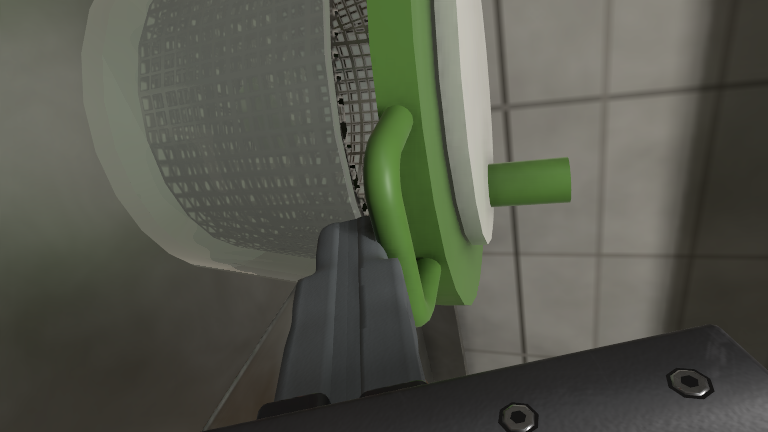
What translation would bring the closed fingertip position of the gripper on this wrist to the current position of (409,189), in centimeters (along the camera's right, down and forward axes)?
(1.8, -1.9, 0.5)

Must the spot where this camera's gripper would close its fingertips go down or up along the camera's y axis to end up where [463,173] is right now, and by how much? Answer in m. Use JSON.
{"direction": "up", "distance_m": 0.027}

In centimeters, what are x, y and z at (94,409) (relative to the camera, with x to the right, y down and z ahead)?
(-13.5, 9.0, 21.5)

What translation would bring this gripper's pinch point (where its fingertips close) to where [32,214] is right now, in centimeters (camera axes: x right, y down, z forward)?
(-13.6, -1.0, 3.9)

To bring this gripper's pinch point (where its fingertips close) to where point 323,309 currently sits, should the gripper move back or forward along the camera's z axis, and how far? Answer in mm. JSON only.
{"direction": "back", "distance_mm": 46}

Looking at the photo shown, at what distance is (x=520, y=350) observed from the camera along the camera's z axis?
709mm

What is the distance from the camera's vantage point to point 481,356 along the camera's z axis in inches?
29.20

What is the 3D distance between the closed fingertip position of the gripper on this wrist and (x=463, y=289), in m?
0.081

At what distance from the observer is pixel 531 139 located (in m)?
0.517

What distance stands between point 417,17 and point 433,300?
0.093m

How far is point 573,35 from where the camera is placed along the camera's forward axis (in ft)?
1.466

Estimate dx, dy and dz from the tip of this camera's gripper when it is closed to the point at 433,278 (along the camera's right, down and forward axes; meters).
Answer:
(0.027, 0.013, 0.013)

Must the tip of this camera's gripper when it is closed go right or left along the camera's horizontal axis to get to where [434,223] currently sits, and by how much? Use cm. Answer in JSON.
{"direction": "right", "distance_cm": 2.7}

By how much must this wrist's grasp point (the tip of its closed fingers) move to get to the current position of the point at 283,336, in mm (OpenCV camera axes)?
(-70, 85, 211)

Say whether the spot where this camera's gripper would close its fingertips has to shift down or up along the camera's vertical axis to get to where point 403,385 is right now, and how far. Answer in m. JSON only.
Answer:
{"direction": "down", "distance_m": 0.019}

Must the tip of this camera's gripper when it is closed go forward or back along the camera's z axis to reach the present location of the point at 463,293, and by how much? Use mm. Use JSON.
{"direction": "forward", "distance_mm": 62}

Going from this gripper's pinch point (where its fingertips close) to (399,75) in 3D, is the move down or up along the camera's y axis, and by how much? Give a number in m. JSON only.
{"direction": "up", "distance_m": 0.054}

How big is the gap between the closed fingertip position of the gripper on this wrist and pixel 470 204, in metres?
0.064

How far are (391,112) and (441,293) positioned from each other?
3.65 inches

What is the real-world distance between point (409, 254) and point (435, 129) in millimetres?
57
